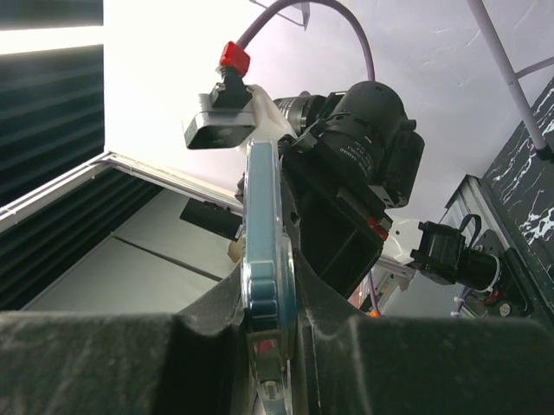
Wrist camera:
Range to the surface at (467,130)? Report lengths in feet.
2.4 ft
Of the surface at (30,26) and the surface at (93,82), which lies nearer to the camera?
the surface at (30,26)
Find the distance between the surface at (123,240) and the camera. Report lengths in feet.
11.9 ft
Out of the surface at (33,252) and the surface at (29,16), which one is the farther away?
the surface at (33,252)
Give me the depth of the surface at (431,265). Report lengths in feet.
1.7 ft
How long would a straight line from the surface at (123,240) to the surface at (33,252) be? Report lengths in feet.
2.7 ft
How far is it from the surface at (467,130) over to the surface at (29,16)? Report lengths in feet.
8.2 ft
